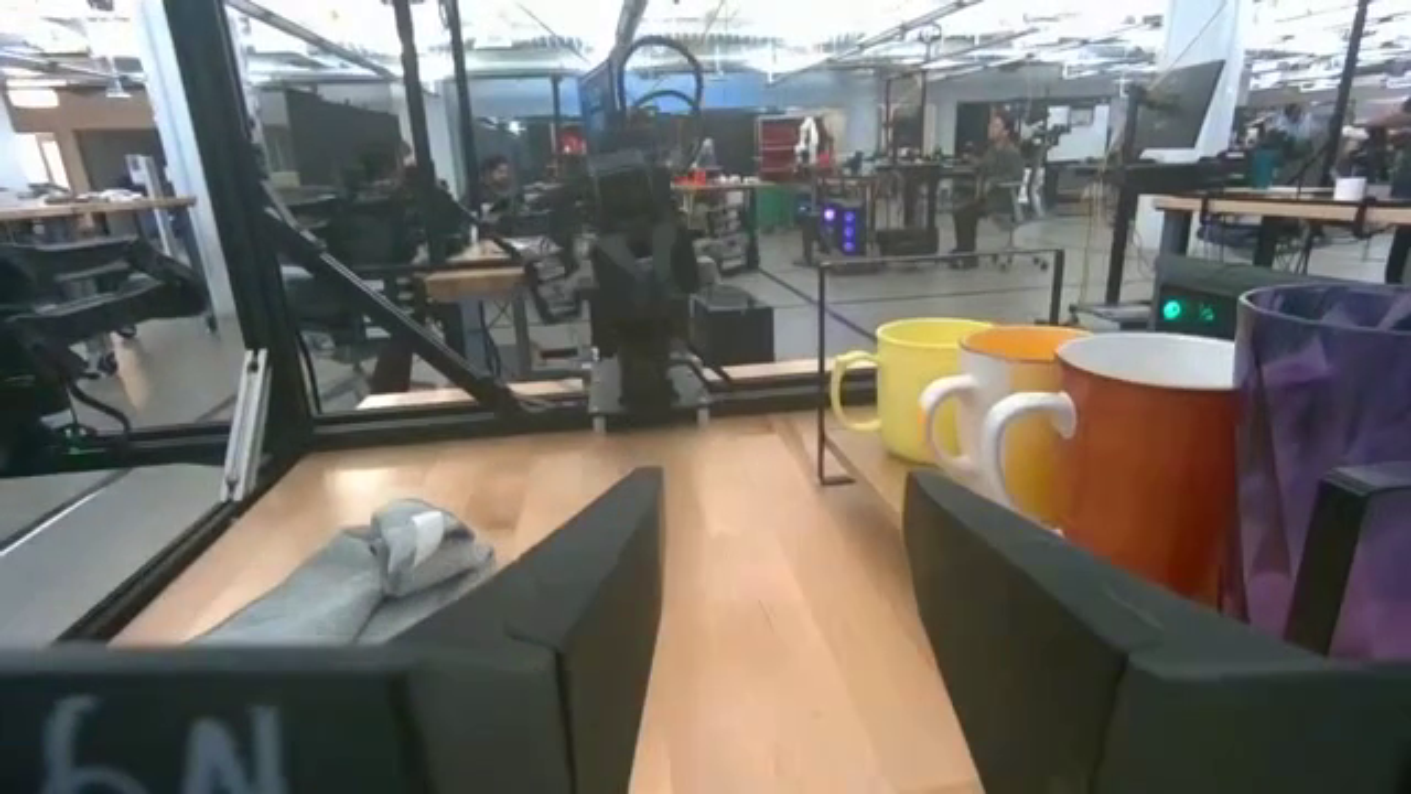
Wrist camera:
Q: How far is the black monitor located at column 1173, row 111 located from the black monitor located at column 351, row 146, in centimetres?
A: Around 363.0 cm.
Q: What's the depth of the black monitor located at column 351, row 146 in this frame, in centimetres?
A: Around 290.7 cm.
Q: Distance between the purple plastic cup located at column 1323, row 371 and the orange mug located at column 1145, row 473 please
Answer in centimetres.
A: Around 8.6 cm.
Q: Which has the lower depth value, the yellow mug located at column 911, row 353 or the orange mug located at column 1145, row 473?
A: The orange mug.
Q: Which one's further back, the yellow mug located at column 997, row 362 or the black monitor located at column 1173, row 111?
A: The black monitor.
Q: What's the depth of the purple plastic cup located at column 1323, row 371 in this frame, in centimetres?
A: Around 23.4 cm.
